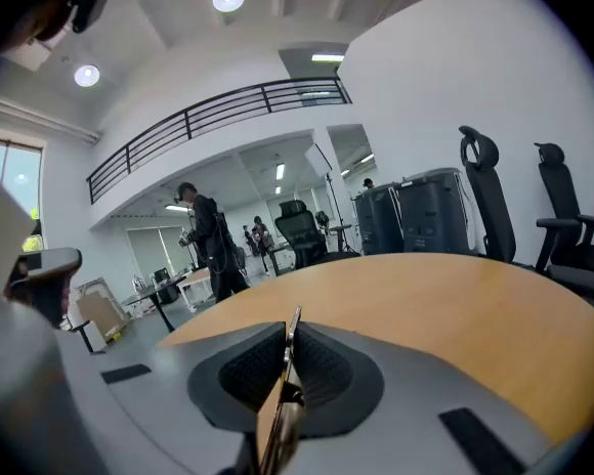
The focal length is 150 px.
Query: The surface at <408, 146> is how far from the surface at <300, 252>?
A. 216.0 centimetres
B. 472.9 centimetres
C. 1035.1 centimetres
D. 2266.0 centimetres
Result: A.
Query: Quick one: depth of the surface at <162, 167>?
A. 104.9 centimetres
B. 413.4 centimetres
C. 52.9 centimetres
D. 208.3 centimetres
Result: D.
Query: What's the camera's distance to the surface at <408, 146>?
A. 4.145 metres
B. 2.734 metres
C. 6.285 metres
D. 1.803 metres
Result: D.
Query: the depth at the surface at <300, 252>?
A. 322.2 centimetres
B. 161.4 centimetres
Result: B.
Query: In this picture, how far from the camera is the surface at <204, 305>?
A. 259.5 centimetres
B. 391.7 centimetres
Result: A.
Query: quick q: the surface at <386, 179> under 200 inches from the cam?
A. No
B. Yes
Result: B.
